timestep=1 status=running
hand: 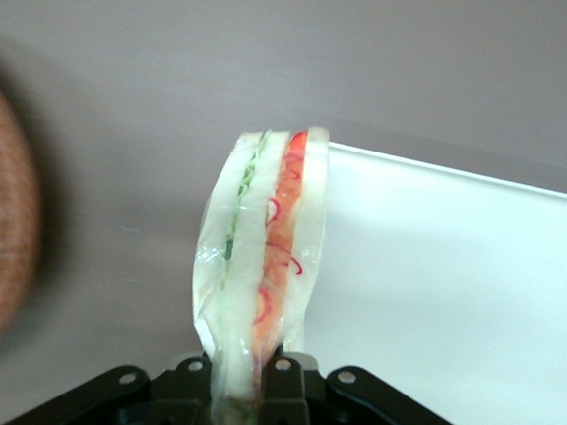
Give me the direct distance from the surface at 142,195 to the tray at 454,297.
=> 0.271 meters
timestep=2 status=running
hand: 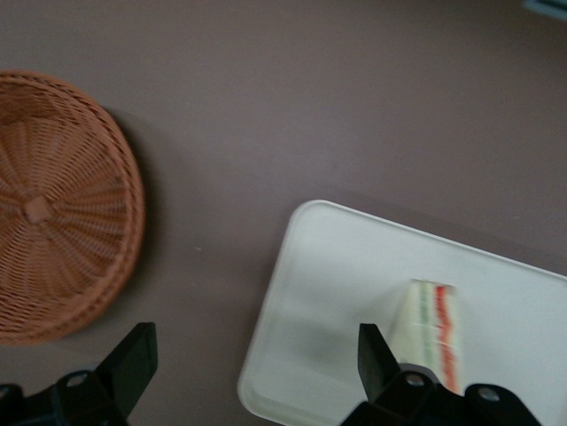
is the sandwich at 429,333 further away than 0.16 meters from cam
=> yes
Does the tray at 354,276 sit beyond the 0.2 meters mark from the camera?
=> yes
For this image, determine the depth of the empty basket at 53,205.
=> 0.404 meters
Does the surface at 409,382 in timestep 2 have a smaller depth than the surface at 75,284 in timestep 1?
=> yes
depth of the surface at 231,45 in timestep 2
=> 0.401 meters
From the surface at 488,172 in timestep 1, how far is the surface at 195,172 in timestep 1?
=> 0.235 meters
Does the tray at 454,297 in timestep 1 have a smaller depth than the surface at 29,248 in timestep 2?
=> yes
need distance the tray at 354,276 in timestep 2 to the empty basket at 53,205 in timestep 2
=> 0.364 meters
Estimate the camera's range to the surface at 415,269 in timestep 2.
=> 0.395 meters
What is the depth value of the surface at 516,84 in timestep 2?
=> 0.384 meters
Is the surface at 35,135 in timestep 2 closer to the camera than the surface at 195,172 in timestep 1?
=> no
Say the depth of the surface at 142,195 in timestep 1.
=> 0.304 meters
